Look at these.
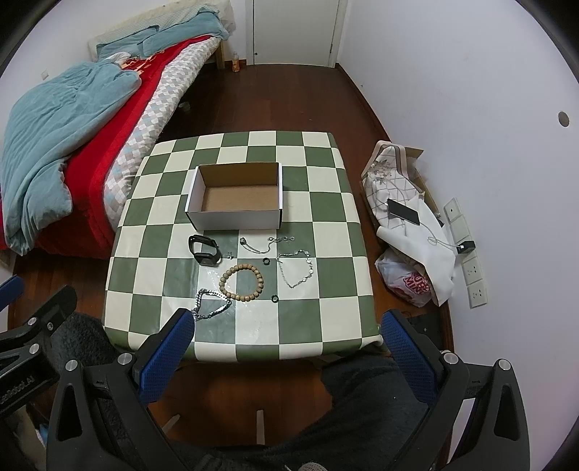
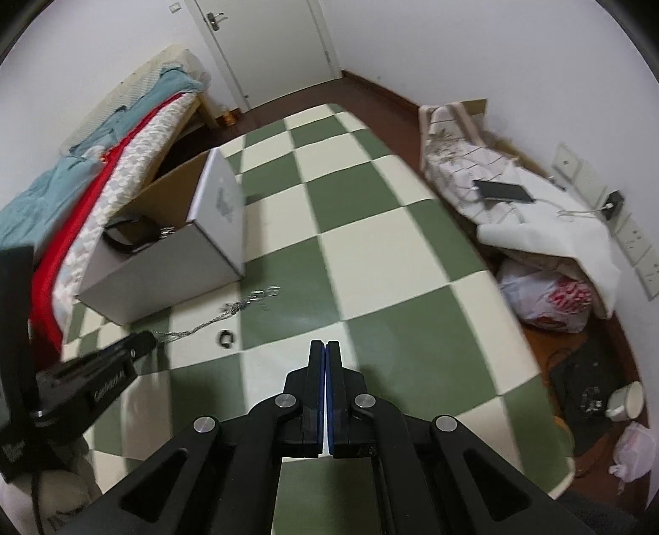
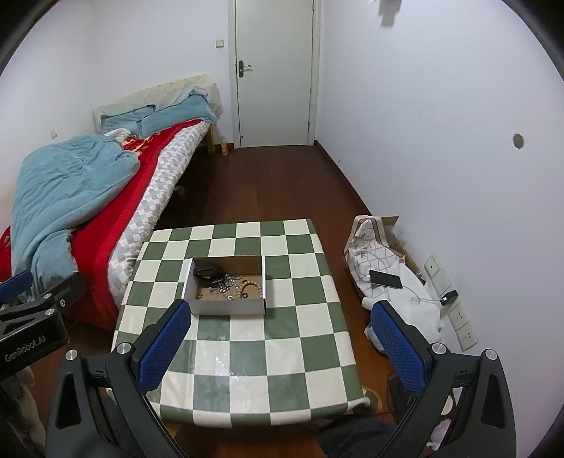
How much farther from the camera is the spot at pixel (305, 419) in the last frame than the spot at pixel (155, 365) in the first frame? 241 mm
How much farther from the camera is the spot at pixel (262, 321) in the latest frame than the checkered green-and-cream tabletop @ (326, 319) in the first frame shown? 76 mm
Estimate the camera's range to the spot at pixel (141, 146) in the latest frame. 1309 mm
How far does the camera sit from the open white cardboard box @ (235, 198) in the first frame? 466 mm
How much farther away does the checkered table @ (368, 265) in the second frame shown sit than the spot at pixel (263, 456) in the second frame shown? 129 mm
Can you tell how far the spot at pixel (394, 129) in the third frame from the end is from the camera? 1082 mm
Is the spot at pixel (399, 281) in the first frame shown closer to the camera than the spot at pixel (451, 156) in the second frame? no
